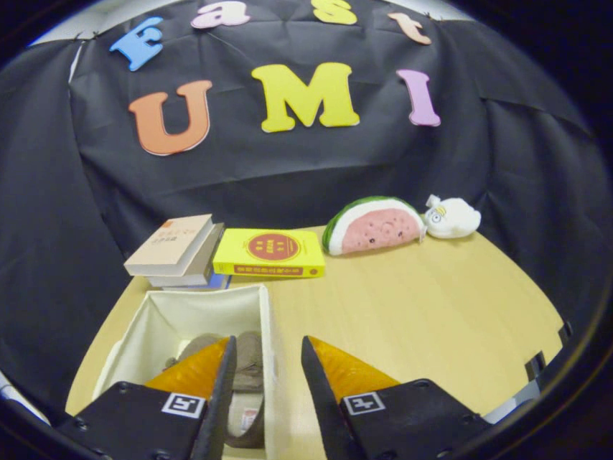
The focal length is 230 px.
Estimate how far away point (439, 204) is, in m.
0.612
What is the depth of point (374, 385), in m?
0.077
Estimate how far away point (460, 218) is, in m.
0.531
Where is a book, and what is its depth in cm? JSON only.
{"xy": [257, 252], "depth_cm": 56.3}
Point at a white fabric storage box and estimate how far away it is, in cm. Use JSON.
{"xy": [177, 315], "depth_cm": 32.2}
